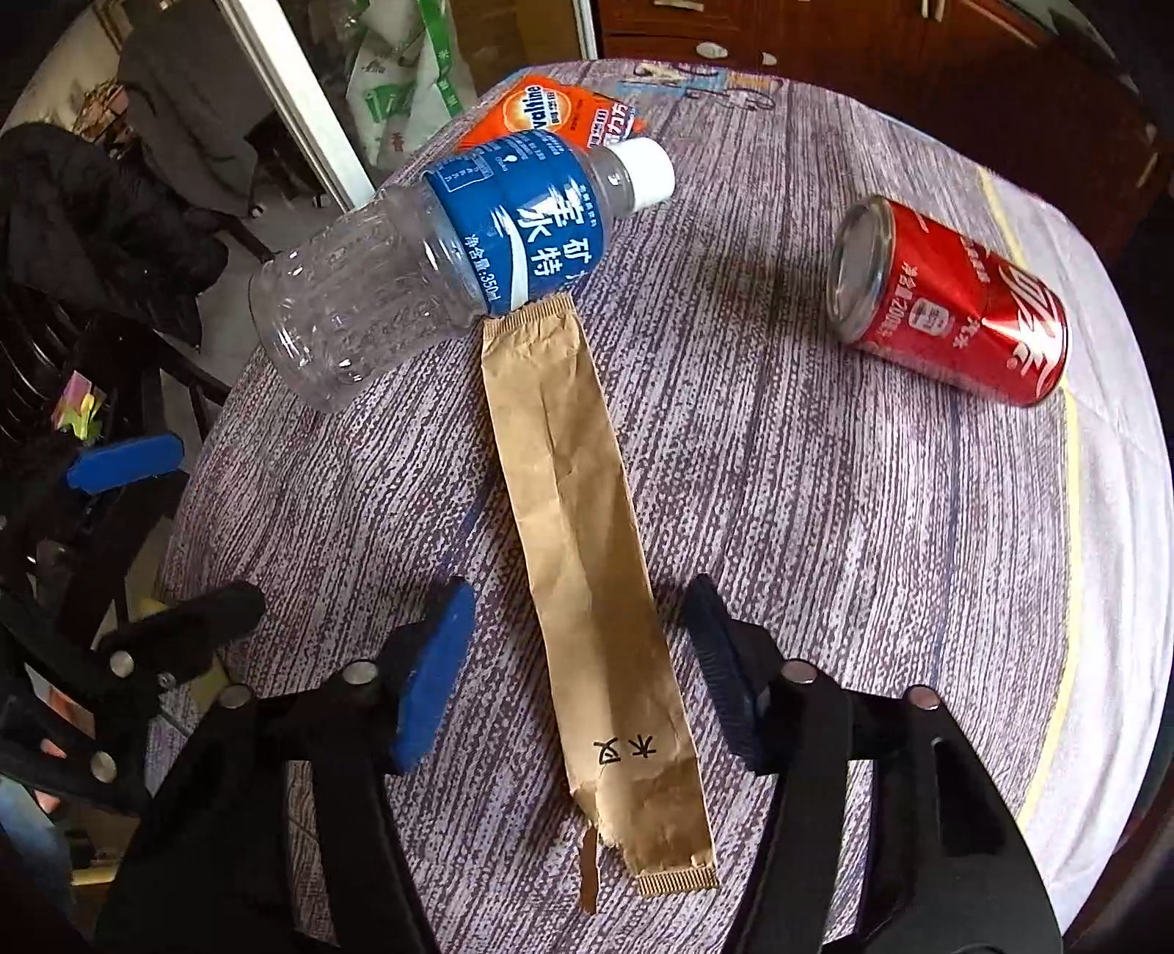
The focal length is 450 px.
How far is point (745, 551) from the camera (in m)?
0.13
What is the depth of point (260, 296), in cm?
11.0
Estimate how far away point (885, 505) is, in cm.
12.3
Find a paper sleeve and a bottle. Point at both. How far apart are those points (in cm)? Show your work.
Paper sleeve: pixel (580, 529), depth: about 13.3 cm
Bottle: pixel (441, 250), depth: about 12.0 cm
Difference in the image plane: about 9.3 cm
Depth difference = 13.3 - 12.0 = 1.3 cm
Distance = sqrt(difference in the image plane^2 + depth difference^2) = sqrt(9.3^2 + 1.3^2) = 9.4 cm
